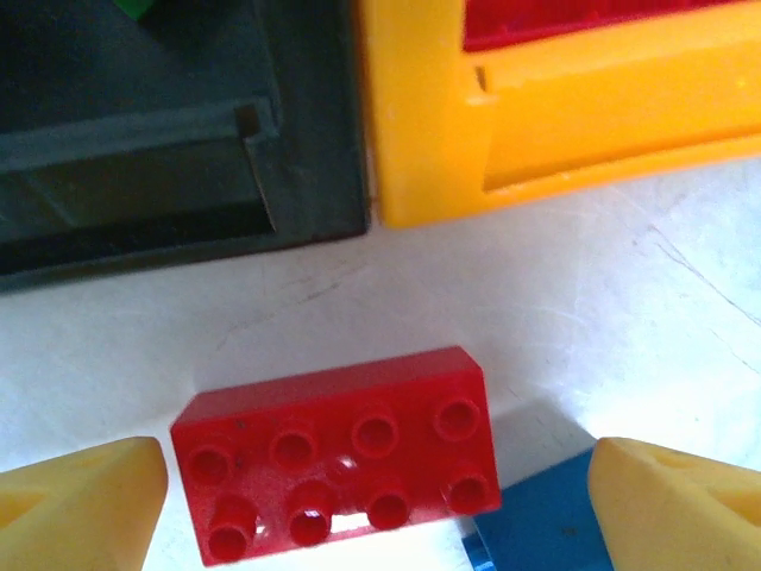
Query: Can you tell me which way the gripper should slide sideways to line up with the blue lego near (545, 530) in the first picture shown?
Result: right
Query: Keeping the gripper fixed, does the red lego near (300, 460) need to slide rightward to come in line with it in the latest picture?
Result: yes
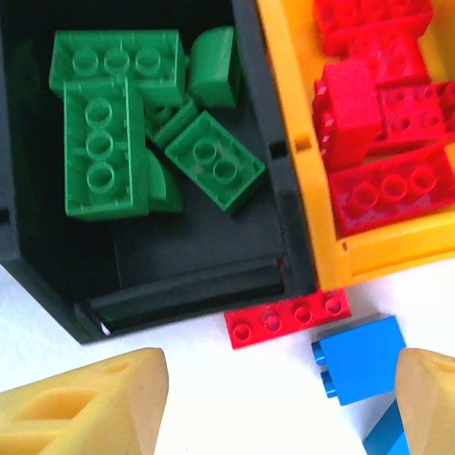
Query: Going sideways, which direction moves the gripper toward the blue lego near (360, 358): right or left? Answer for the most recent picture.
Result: right
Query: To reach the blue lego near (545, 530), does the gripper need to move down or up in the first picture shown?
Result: down
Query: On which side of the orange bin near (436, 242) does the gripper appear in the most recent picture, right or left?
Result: left
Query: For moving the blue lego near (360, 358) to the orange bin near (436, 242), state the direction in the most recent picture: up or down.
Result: up
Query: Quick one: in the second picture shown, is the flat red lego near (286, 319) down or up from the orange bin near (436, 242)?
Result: down
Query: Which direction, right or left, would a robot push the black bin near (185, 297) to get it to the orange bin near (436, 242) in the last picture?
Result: right
